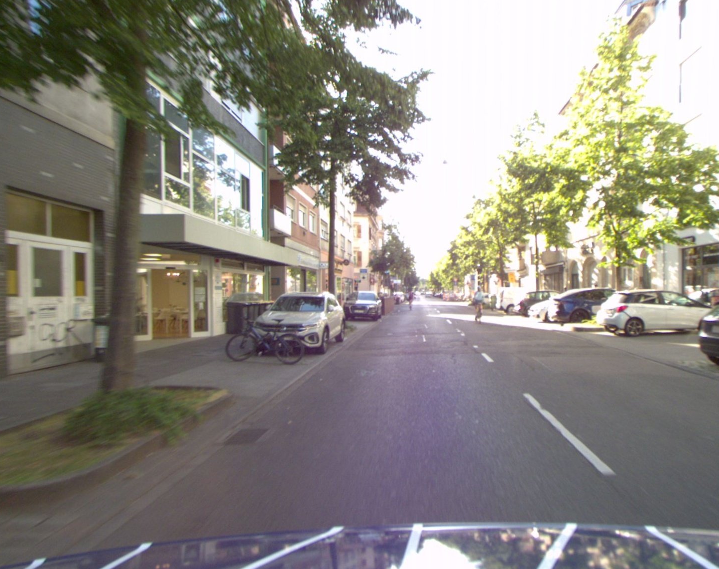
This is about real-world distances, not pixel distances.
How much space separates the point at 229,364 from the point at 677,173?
48.1 ft

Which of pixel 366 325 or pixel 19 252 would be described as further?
pixel 366 325

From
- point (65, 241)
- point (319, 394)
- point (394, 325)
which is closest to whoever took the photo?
point (319, 394)

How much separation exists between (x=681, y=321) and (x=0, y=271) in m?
16.9

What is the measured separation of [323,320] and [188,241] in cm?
359

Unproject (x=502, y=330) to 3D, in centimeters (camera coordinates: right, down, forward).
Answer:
(587, 189, 1768)

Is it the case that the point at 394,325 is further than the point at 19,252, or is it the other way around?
the point at 394,325

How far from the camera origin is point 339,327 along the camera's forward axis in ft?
44.2

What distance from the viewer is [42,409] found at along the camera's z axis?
6.73 metres

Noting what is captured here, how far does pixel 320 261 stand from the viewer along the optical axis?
102 feet

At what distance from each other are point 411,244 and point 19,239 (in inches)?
2344

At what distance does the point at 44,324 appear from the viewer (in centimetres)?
910

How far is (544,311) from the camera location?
20584 millimetres

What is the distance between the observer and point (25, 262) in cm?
873

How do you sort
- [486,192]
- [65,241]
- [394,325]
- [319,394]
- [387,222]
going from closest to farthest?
[319,394] < [65,241] < [394,325] < [486,192] < [387,222]

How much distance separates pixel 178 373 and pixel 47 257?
3.12m

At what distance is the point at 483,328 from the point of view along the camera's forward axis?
19.0 metres

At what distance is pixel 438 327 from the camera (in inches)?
774

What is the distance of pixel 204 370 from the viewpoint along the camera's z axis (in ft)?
32.1

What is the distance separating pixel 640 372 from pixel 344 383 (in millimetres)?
6027

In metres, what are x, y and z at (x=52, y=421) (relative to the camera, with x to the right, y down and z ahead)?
(-3.69, 1.70, 6.08)

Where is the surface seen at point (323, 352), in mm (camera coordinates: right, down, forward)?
(-798, 1711, 11500)

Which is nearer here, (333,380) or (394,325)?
(333,380)
